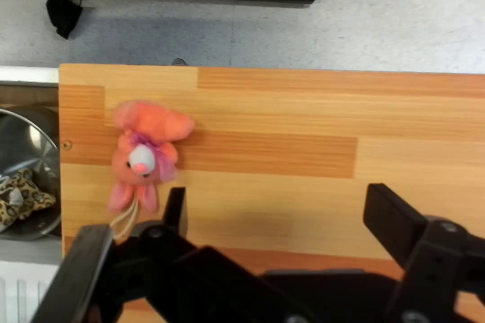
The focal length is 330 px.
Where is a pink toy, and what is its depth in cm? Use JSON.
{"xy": [154, 126], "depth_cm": 24.0}
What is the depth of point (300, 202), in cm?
24.5
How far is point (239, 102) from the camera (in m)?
0.25
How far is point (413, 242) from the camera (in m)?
0.12
